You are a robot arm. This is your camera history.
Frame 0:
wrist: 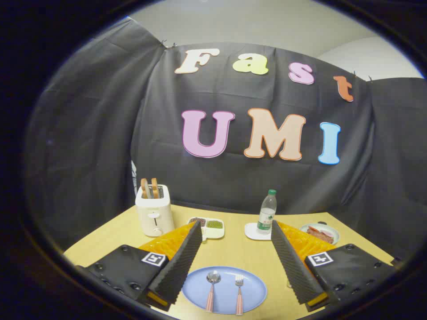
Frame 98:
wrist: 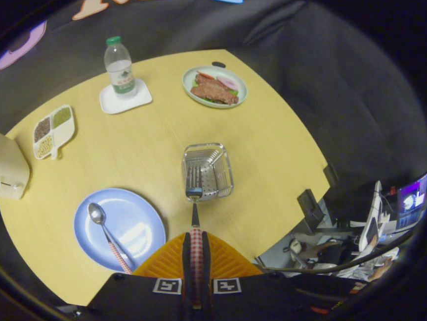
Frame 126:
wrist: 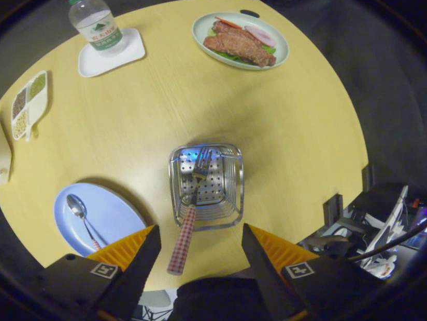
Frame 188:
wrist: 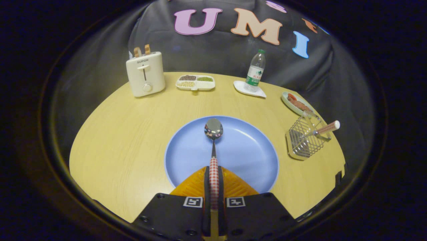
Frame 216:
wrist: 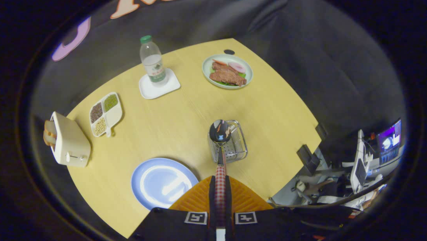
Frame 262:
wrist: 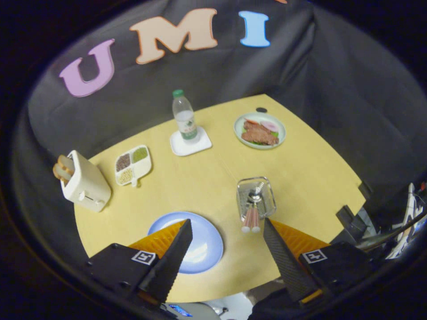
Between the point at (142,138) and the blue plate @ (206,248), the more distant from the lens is the point at (142,138).
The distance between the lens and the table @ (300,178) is 41 centimeters.
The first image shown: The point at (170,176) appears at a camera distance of 83 centimeters.
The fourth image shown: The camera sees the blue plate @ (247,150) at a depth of 22 centimeters.
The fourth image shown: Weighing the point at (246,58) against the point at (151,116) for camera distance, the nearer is the point at (151,116).
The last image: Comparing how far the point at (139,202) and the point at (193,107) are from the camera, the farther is the point at (193,107).
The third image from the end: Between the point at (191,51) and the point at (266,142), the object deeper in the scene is the point at (191,51).
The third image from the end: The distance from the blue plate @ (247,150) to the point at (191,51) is 68 centimeters.
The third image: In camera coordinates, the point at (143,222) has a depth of 23 centimeters.
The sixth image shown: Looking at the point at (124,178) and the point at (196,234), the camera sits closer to the point at (196,234).
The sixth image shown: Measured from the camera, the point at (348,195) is 32 centimeters away.
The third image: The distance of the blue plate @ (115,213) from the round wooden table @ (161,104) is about 23 centimeters.
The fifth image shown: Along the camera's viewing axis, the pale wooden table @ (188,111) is 41 centimeters out.
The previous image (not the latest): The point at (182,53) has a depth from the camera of 51 centimeters.
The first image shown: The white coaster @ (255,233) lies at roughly 51 centimeters from the camera.
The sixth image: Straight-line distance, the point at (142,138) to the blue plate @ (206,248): 53 centimeters.
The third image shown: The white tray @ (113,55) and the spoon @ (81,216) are 36 centimeters apart.
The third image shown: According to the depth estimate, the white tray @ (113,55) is 23 centimeters from the camera.
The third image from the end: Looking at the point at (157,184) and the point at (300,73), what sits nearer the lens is the point at (157,184).
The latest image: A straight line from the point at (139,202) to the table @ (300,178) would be 52 centimeters long.
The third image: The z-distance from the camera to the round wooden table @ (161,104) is 26 centimeters.
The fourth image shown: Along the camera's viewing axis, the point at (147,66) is 23 centimeters out.
